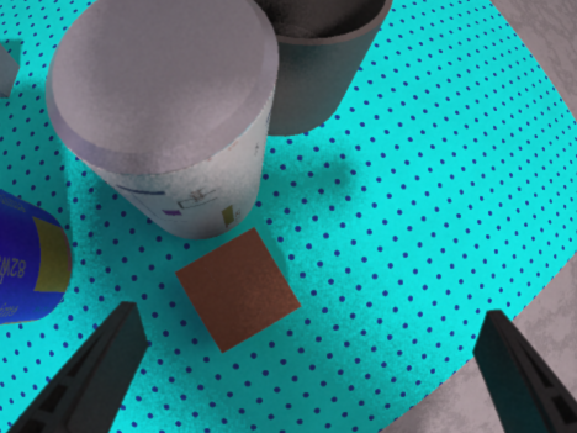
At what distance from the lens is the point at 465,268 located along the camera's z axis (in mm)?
216

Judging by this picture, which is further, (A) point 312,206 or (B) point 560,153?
(B) point 560,153

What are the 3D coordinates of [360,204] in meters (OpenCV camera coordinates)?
(0.041, -0.007, 0.216)

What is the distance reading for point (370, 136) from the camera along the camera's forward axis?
22.5 centimetres

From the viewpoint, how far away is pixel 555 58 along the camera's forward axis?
112.2cm

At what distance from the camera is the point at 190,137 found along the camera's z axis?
0.086 m

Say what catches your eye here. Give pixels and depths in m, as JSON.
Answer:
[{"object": "mug", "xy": [317, 59], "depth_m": 0.143}, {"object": "can", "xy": [169, 104], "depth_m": 0.087}, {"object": "block", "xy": [237, 290], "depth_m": 0.160}]

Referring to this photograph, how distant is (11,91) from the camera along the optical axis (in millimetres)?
205

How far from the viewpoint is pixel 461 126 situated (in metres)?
0.235

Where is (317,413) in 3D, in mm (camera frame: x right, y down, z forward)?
(15, 107, 190)

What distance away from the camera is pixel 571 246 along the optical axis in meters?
0.230

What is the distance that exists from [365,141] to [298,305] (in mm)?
112

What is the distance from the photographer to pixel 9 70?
197 mm

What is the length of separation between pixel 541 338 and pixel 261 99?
3.794ft

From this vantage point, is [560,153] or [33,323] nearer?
[33,323]

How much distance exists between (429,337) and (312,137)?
0.135 metres

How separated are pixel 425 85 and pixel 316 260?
0.458 ft
